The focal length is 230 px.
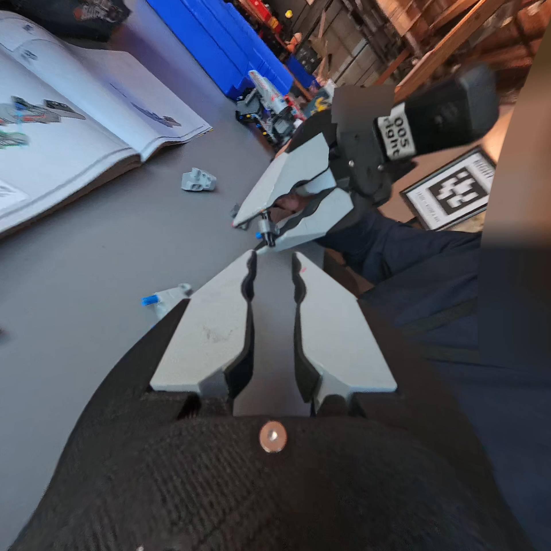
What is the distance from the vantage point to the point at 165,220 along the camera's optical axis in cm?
19.3

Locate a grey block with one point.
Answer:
[198,180]

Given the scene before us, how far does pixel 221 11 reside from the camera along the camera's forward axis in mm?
408

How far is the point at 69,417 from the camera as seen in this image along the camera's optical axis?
10.0 centimetres

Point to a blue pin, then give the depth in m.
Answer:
(150, 300), 0.141 m

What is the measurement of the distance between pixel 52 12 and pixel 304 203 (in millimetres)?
284

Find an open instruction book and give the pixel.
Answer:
(74, 149)

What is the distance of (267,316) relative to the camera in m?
0.212

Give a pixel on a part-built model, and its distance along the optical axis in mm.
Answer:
(268, 110), 431 mm

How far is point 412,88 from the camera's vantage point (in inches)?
111.08

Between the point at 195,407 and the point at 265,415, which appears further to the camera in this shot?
the point at 265,415

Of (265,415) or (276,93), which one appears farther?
(276,93)

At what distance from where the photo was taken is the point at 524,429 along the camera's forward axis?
176 mm

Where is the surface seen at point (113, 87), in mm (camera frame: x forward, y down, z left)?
(226, -183, 158)

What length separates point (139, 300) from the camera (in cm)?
14.5

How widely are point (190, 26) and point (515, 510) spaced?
77.2 cm

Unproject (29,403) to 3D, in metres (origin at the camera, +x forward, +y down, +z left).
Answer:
(0.095, 0.053, 0.101)

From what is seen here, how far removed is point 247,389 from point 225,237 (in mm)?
141

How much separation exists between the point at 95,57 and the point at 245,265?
1.042ft

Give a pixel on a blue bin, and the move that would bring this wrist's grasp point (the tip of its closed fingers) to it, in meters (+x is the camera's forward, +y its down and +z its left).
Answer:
(223, 50), offset (0.283, -0.407, 0.097)

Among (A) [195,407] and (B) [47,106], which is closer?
(A) [195,407]

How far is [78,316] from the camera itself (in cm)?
12.0
